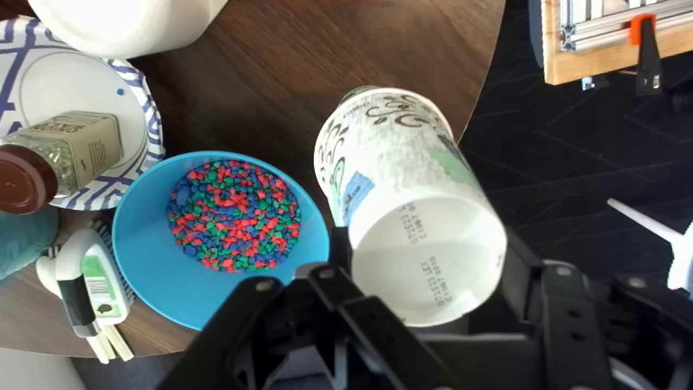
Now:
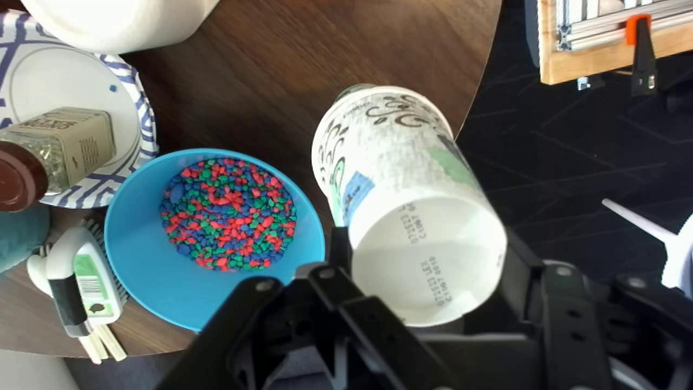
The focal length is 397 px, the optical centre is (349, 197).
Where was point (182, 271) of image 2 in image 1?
[188, 271]
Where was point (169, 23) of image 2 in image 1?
[176, 27]
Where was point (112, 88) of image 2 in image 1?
[120, 91]
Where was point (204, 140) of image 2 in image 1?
[210, 142]
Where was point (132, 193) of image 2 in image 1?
[139, 195]
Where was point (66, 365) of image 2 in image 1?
[73, 365]
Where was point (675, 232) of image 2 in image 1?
[682, 232]
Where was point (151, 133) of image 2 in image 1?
[158, 136]
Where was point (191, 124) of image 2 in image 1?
[197, 126]
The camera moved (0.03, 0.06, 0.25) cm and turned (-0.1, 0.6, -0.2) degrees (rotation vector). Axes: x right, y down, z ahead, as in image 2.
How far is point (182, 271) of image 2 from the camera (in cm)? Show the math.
In image 1: (188, 271)
Lens distortion: small
Without the rotation = (188, 271) rotated by (0.1, -0.6, 0.2) degrees = (183, 270)
Disparity in x = 183 − 182 = 1 px, too small to triangulate
Depth ≈ 37.5 cm
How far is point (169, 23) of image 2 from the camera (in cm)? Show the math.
In image 1: (176, 27)
Lens distortion: small
Without the rotation = (176, 27) rotated by (0.1, -0.6, 0.2) degrees = (171, 25)
Disparity in x = 171 − 169 = 2 px, too small to triangulate
Depth ≈ 25.0 cm
